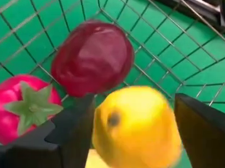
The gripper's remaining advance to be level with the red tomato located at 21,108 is 5.2 centimetres.
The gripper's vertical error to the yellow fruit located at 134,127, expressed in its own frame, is 0.3 centimetres down.
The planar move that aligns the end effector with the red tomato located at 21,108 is 9.3 centimetres left and 3.4 centimetres down.
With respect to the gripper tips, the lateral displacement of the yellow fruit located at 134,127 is 0.4 centimetres left.
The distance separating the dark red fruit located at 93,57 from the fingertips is 9.6 centimetres.
